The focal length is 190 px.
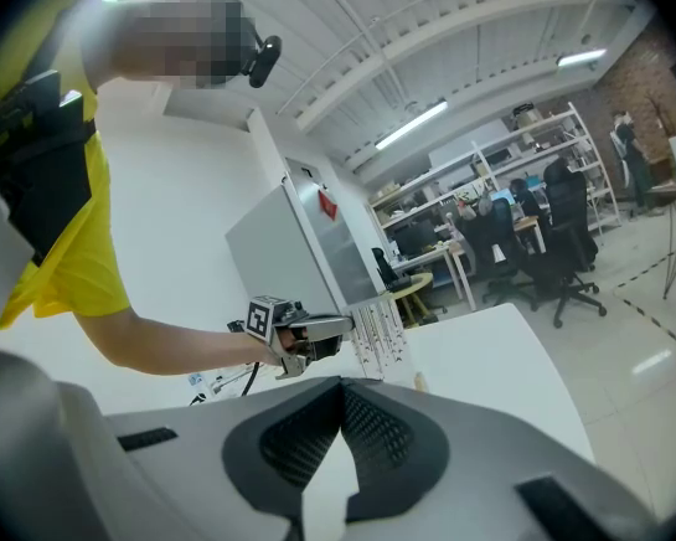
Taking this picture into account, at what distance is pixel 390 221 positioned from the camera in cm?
312.8

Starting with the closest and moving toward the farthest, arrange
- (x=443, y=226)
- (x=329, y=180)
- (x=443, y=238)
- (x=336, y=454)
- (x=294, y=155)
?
1. (x=336, y=454)
2. (x=294, y=155)
3. (x=329, y=180)
4. (x=443, y=226)
5. (x=443, y=238)

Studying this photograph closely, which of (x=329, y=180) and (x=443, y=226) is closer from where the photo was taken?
(x=329, y=180)

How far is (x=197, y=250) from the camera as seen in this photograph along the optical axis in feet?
3.130

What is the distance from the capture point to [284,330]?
0.303m

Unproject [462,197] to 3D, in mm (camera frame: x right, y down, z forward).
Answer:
(1036, -624, 1358)

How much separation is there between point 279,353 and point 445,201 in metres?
3.071

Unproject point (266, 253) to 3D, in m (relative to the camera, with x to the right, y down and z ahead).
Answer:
(-0.361, -0.087, 0.906)

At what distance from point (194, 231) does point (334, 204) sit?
2.817 feet

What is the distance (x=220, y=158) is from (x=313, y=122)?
1.194 metres

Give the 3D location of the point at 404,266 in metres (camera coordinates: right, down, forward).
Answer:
(0.960, -0.069, 2.594)

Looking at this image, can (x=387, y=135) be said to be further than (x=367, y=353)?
Yes

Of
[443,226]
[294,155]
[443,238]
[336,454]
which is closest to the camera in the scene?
[336,454]

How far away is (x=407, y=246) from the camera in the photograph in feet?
9.179

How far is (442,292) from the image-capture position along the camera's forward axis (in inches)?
109.15

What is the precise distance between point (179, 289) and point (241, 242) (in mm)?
420

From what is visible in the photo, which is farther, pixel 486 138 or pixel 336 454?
pixel 486 138

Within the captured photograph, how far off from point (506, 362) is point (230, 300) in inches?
47.52

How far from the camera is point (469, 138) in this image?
285.2 centimetres

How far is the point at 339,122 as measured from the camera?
7.470 ft

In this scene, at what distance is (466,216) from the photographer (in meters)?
1.384

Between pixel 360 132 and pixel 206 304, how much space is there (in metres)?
3.178

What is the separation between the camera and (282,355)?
0.294m
